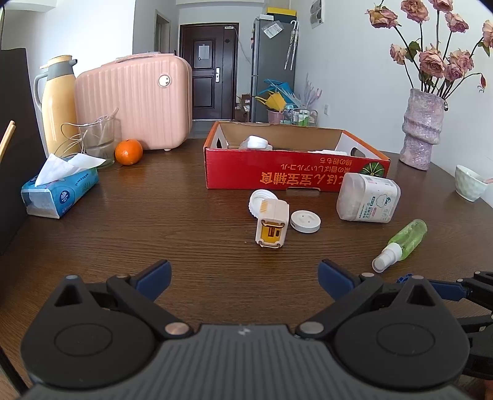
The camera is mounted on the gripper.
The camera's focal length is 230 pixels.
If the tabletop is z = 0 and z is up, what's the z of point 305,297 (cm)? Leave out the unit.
0.0
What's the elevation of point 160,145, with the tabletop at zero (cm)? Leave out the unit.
2.3
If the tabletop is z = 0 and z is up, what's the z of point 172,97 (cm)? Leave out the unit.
13.7
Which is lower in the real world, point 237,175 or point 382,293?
point 237,175
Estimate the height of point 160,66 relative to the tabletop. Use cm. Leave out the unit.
21.2
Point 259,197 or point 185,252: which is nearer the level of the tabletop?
point 185,252
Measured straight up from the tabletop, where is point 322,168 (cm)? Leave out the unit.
4.6
